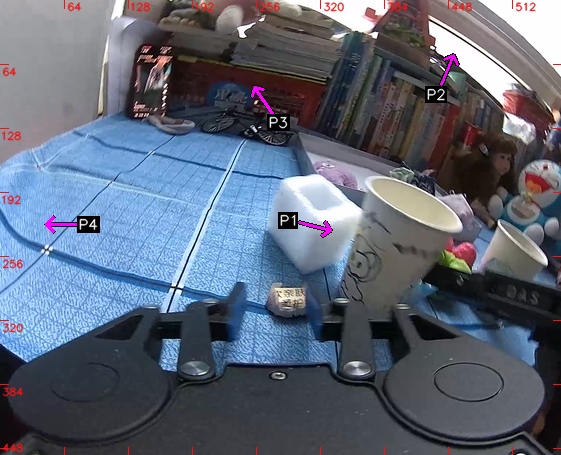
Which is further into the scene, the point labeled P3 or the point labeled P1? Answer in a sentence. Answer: Of the point labeled P3 and the point labeled P1, the more distant from the viewpoint is the point labeled P3.
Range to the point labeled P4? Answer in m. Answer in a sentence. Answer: The distance from the camera to the point labeled P4 is 0.168 m.
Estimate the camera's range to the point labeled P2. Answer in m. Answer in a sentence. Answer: From the viewpoint of this photo, the point labeled P2 is 0.625 m away.
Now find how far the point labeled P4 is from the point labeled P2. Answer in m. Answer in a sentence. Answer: Measured point to point, the point labeled P2 and the point labeled P4 are 1.043 m apart.
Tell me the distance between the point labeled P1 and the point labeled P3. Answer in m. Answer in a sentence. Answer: Between the point labeled P1 and the point labeled P3, the distance is 0.458 m.
